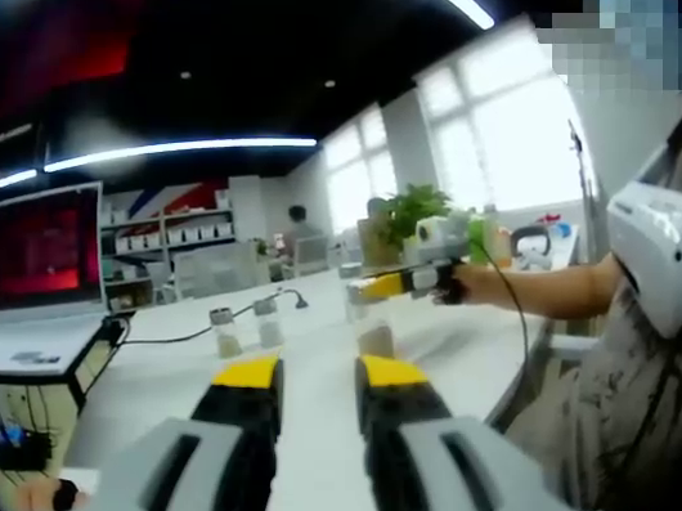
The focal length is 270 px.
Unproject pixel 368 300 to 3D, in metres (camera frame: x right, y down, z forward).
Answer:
(0.036, 0.059, 0.347)

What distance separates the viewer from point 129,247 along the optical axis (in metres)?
3.849

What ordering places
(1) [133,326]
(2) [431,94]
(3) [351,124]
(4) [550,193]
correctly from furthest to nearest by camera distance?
1. (3) [351,124]
2. (2) [431,94]
3. (4) [550,193]
4. (1) [133,326]

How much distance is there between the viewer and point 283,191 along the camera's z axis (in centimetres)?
558.7

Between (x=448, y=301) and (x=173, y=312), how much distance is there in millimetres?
955

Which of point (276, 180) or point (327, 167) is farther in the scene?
point (276, 180)

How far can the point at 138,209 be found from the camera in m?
4.076

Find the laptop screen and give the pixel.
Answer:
(40,247)

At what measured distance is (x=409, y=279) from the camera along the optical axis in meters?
0.336

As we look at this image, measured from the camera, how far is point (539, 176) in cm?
187.6

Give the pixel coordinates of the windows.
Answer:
[520,126]

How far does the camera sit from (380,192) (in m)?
3.686

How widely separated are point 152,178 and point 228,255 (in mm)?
4236

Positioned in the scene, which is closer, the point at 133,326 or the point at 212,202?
the point at 133,326

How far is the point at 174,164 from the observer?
13.720 feet

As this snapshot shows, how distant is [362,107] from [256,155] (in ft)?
7.541

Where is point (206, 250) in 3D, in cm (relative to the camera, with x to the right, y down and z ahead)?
(-88.0, -2.6, 161.2)

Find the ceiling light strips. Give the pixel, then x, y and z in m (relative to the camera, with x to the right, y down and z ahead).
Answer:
(180, 146), at (-2.193, -1.492, 3.006)

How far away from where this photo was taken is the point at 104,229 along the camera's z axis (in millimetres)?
3514

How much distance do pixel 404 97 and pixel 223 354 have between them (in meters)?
3.424
